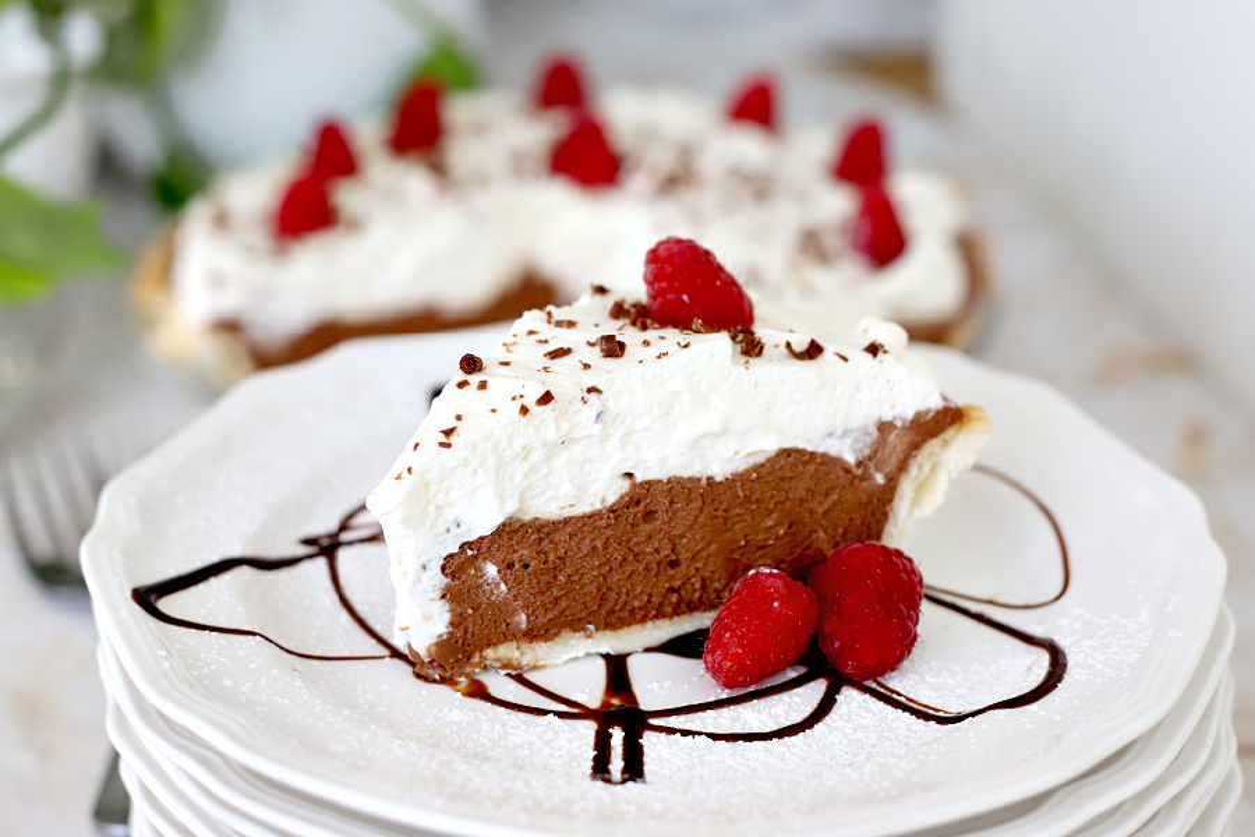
Operator: Which sits further from the lens, the spot at pixel [1075, 331] or the red raspberry at [868, 608]?
Robot: The spot at pixel [1075, 331].
Operator: What distance is the whole chocolate cream pie at [544, 233] from the camera at?
Robot: 20.1 in.
Operator: In this picture, how far from the camera is the slice of chocolate cream pie at [649, 474]?
Robot: 13.6 in.
Operator: What's the camera depth reading for the spot at pixel [523, 191]?
Robot: 19.9 in.
Operator: Compute the depth of the spot at pixel [201, 134] in camera coordinates.
Robot: 21.9 in.
Operator: Can you tell how far the spot at pixel [1204, 85] is from the camera?
Robot: 18.6 in.
Operator: Give an estimate of the distance between the red raspberry at [868, 608] and the whole chocolate cream pie at [544, 233].
Robot: 8.2 in.
